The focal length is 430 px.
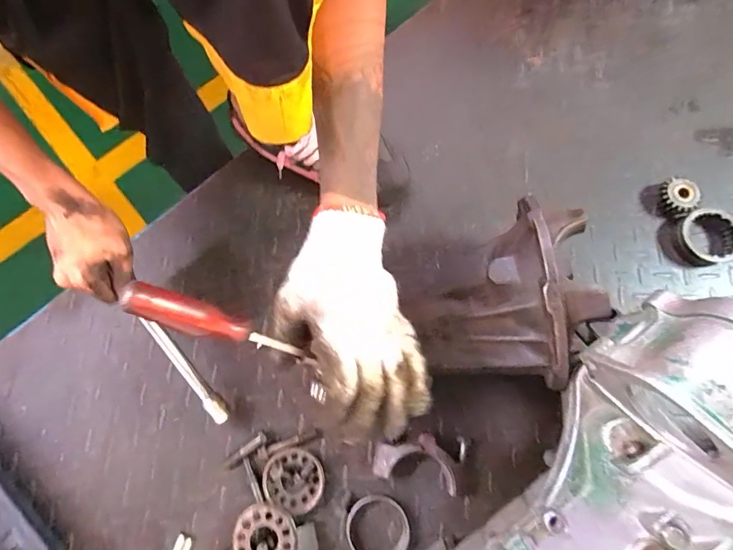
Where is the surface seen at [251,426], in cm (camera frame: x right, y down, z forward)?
(-13.8, 18.0, 50.6)

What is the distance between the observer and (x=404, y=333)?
1.188ft

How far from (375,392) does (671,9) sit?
73.1cm

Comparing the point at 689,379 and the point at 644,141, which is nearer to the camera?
the point at 689,379

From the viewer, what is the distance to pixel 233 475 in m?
0.490

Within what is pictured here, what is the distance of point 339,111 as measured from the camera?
0.366m

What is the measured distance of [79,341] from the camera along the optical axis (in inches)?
20.13

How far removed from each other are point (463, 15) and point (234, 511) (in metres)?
0.756

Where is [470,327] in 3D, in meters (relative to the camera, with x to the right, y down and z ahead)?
(0.101, 0.052, 0.436)

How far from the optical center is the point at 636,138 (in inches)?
24.40

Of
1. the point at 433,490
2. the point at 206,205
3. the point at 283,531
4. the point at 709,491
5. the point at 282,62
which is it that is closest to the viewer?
the point at 282,62

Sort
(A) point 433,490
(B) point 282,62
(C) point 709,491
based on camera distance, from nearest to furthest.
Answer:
(B) point 282,62 → (C) point 709,491 → (A) point 433,490

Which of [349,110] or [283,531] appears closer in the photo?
[349,110]

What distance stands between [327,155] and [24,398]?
0.472 m

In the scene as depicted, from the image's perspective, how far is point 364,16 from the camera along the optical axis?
36.3 centimetres

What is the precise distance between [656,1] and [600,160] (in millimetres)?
277

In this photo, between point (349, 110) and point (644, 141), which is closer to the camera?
point (349, 110)

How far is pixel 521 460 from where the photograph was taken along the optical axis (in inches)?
20.05

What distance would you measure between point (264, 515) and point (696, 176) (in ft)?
2.229

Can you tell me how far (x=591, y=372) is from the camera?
1.201 ft

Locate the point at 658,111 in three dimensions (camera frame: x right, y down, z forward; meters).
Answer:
(0.405, -0.229, 0.635)

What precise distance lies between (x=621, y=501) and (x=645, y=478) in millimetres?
33

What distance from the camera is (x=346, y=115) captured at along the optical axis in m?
0.364
